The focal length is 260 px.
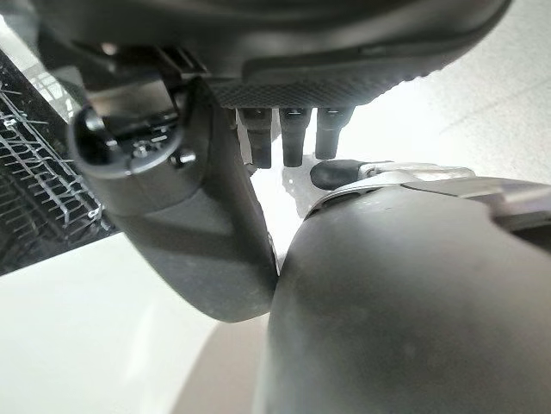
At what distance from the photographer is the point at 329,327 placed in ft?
0.207

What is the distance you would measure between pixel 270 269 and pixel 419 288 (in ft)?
0.135

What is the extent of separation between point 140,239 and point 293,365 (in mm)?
46

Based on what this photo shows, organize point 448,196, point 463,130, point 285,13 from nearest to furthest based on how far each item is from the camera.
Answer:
point 285,13 → point 448,196 → point 463,130

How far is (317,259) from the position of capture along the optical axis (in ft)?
0.280

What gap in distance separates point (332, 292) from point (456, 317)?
0.028 m

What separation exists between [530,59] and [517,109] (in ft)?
0.344

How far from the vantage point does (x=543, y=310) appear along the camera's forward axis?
48mm

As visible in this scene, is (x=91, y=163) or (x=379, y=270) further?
(x=379, y=270)

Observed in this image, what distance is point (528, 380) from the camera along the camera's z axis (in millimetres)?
40

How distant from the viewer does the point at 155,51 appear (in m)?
0.043

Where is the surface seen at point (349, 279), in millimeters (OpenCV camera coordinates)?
(20, 17, 71)

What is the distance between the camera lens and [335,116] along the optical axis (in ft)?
0.401

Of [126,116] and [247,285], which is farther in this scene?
[247,285]

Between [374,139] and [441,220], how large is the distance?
617 mm

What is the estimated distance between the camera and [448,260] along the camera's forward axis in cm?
6.4

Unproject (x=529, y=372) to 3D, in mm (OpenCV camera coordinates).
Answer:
(41, 25, 41)

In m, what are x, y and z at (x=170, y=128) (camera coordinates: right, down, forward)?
(-0.019, -0.016, 0.047)

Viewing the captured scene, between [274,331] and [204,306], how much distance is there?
0.022 m

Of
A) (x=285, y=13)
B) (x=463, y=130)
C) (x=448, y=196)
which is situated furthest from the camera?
(x=463, y=130)

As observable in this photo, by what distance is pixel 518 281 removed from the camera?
0.055 metres

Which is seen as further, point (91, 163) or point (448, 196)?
point (448, 196)

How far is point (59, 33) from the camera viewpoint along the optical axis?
3.9 centimetres
